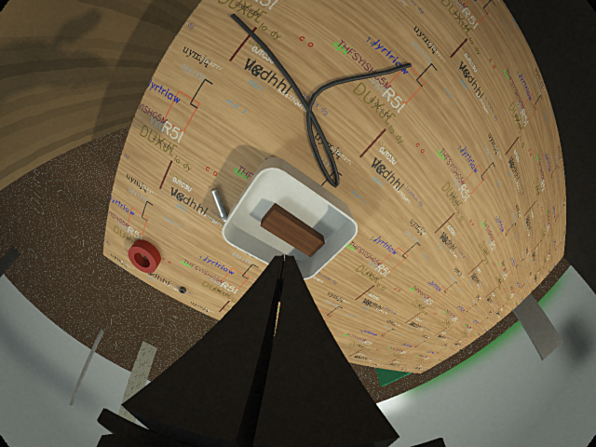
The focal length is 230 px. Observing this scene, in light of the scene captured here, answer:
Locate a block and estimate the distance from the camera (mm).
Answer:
(292, 230), 282 mm

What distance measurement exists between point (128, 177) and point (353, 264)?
36.2 cm

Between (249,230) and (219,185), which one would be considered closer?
(219,185)

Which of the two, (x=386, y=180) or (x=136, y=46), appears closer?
(x=386, y=180)

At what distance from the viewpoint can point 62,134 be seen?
1.082 ft

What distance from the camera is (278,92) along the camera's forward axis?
214 mm

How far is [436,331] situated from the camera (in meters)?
0.511

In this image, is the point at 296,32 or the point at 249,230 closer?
the point at 296,32

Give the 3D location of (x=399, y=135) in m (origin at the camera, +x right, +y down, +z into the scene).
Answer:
(0.122, -0.106, 0.241)

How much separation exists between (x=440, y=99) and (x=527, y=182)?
0.280 m

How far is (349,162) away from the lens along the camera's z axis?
0.259 metres

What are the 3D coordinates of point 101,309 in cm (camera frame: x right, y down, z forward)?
(-199.0, 87.0, 156.6)

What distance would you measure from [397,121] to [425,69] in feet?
0.258

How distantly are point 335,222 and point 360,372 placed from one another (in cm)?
271.8

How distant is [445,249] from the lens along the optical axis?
1.119 ft

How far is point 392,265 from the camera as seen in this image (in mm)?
353

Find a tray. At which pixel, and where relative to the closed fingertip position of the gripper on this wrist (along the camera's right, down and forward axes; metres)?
(296,205), offset (0.006, -0.047, 0.152)

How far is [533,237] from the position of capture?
0.348 meters

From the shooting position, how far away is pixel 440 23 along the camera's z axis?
0.158m
